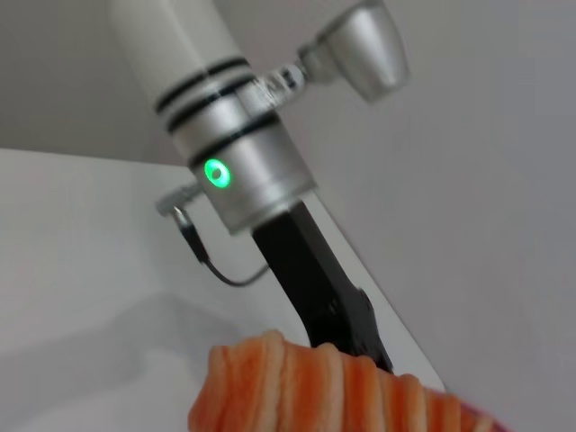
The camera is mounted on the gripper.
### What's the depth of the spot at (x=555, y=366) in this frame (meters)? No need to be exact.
0.49 meters

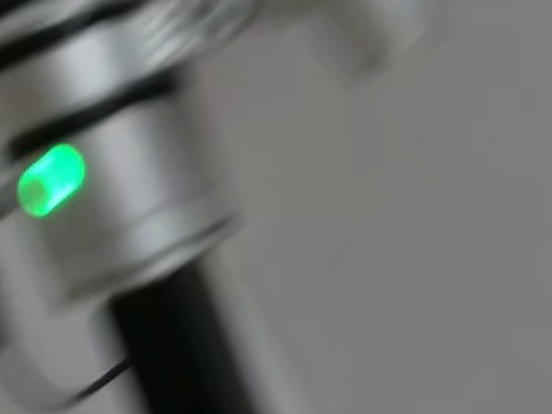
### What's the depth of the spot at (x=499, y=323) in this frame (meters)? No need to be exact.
0.52 meters

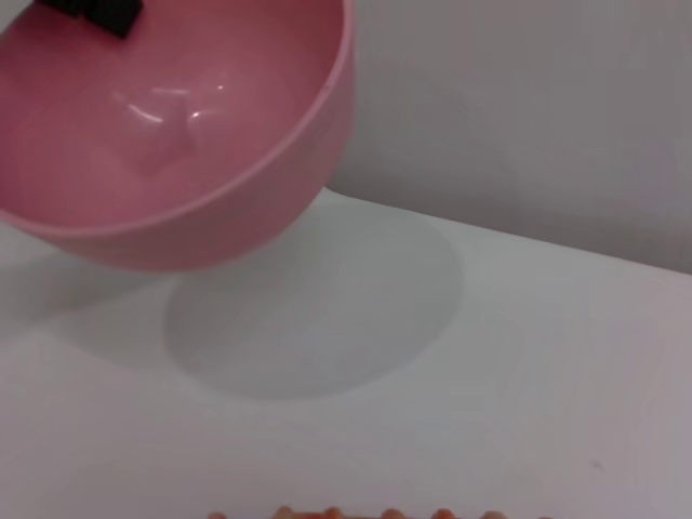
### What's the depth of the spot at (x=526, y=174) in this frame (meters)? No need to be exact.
0.37 meters

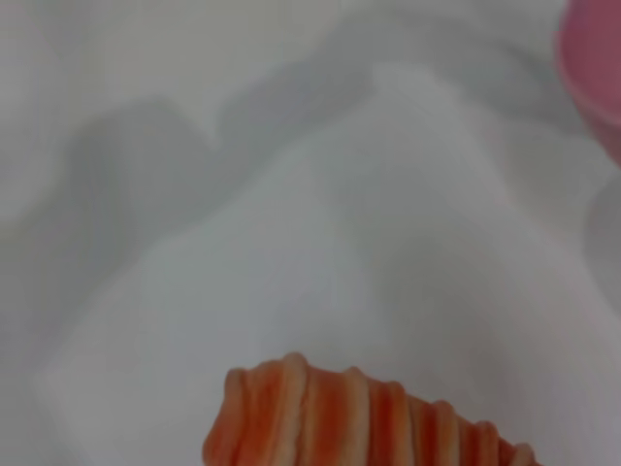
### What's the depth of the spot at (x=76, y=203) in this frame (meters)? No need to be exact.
0.36 meters

